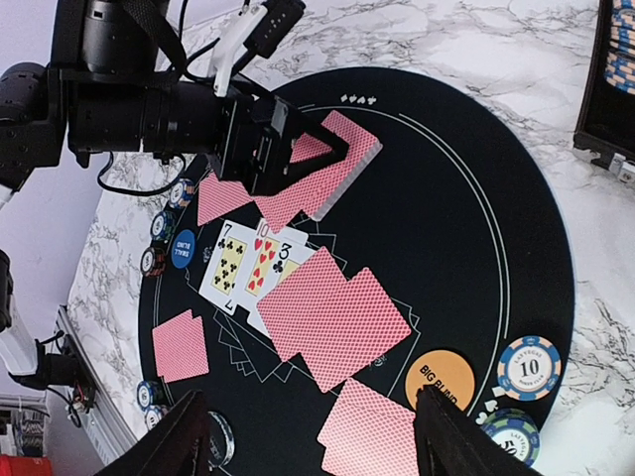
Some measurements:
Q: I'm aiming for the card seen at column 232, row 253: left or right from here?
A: Left.
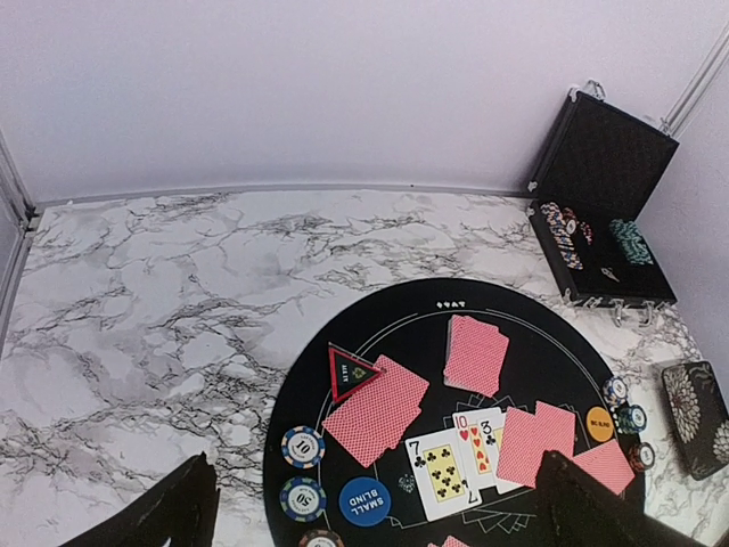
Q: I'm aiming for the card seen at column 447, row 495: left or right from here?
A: Right.
